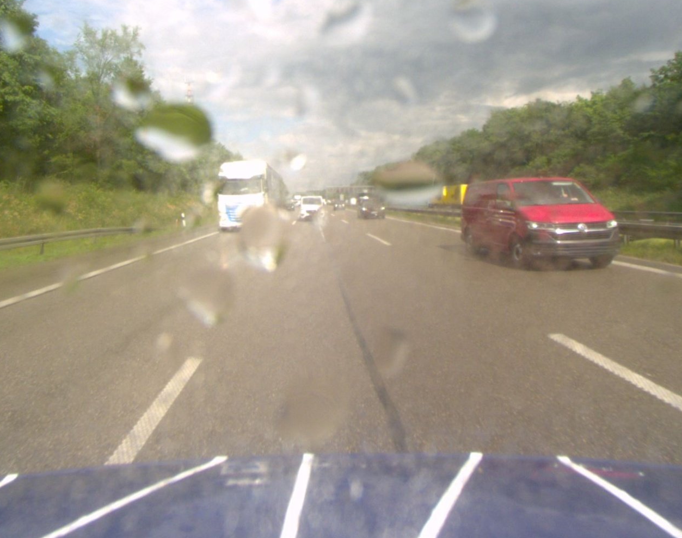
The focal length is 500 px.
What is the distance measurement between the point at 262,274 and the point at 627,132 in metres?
65.9

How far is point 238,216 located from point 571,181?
2029 inches

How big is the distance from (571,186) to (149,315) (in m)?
68.4

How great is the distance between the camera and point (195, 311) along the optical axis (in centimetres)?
778

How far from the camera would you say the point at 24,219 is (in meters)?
19.8

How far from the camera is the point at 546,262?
40.5ft

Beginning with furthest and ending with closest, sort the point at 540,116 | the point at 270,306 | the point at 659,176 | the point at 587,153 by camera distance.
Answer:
1. the point at 540,116
2. the point at 587,153
3. the point at 659,176
4. the point at 270,306

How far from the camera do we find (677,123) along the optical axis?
2231 inches

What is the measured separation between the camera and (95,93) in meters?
34.9

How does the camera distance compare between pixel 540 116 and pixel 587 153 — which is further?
pixel 540 116

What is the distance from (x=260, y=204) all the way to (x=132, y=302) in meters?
18.5

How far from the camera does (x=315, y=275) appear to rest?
11.1m

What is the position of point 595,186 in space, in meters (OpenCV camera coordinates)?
(30.90, -10.55, 62.19)

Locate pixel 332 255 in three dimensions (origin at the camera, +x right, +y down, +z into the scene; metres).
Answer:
(-0.33, -0.49, 15.04)

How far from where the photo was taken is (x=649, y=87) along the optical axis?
2471 inches

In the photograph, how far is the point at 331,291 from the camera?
922 cm

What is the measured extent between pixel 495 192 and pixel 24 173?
25.6m

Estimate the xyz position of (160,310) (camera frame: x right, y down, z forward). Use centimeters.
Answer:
(-289, 63, 781)

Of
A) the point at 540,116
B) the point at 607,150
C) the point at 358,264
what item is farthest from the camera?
the point at 540,116

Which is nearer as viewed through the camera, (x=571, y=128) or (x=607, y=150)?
(x=607, y=150)

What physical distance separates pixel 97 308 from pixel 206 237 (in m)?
16.1

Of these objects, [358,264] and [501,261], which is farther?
[358,264]

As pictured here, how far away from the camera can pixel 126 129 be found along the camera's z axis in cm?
4397
